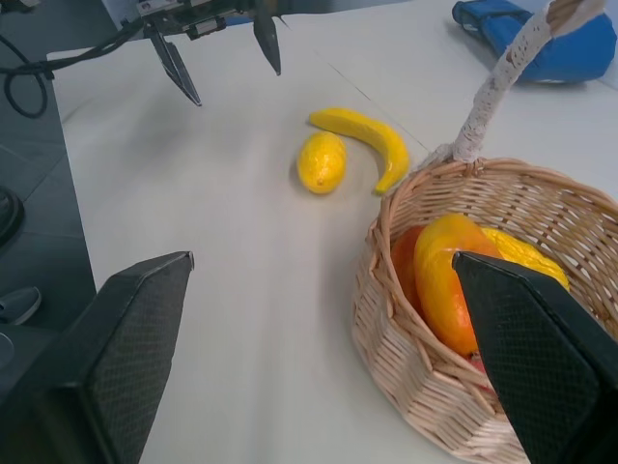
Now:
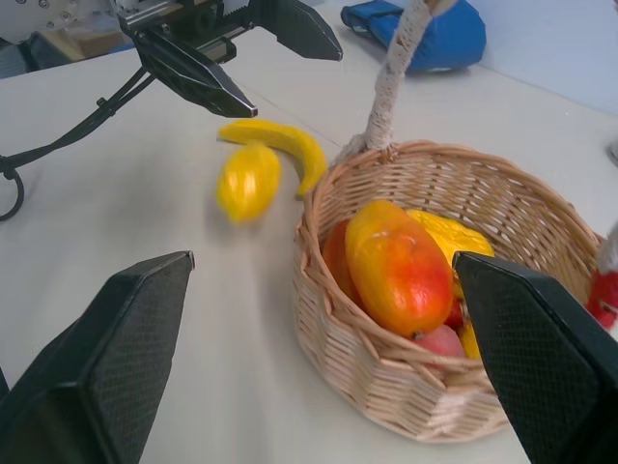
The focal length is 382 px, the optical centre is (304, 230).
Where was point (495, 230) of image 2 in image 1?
[575, 263]
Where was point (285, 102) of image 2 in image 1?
[373, 95]
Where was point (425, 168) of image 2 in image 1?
[509, 187]
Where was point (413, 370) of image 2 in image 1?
[465, 389]
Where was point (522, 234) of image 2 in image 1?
[606, 273]
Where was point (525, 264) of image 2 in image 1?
[603, 305]
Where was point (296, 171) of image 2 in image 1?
[377, 166]
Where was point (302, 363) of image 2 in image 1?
[352, 356]
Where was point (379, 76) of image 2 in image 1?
[481, 90]
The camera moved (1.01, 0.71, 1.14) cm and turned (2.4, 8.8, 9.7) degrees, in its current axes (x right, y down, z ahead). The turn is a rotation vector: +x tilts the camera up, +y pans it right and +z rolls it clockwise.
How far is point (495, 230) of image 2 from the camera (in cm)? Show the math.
Same point in image 1: (575, 263)
Lens distortion: small
Without the rotation = (575, 263) rotated by (-2.4, -8.8, -9.7) degrees = (498, 238)
Parallax in y = 238 − 230 = 8 px, too small to triangulate
Depth ≈ 31.9 cm
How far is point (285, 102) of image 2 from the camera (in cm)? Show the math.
Same point in image 1: (373, 95)
Lens distortion: small
Without the rotation = (373, 95) rotated by (-2.4, -8.8, -9.7) degrees = (292, 110)
Parallax in y = 110 − 102 = 8 px, too small to triangulate
Depth ≈ 54.1 cm
